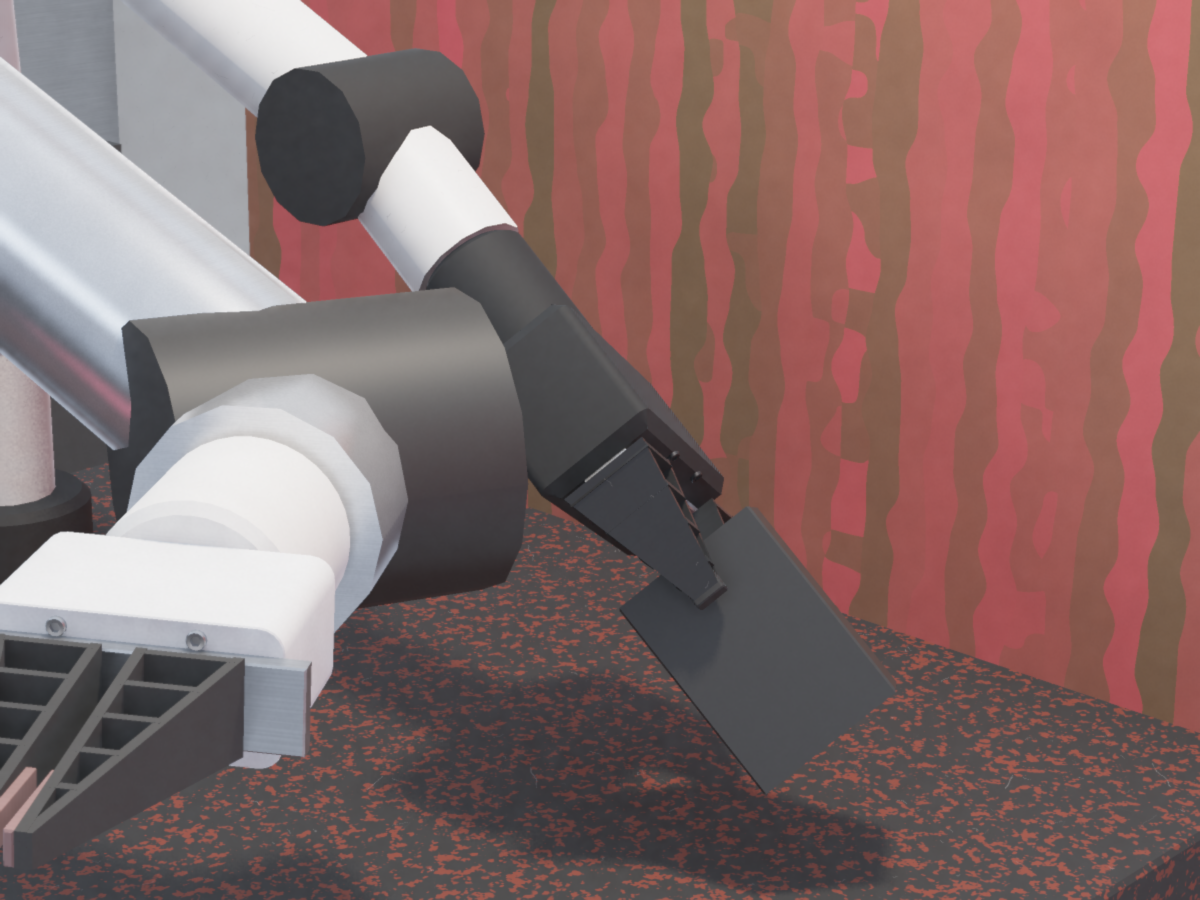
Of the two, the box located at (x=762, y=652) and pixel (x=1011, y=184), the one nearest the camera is the box located at (x=762, y=652).
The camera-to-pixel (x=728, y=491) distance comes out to 116.2 centimeters.
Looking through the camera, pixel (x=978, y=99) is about 101.8 centimeters away.
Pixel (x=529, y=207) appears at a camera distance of 121.1 centimeters.
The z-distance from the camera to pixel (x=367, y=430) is 71.9 centimeters.
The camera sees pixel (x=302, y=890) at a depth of 87.6 centimeters.
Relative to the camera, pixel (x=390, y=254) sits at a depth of 94.7 centimeters.
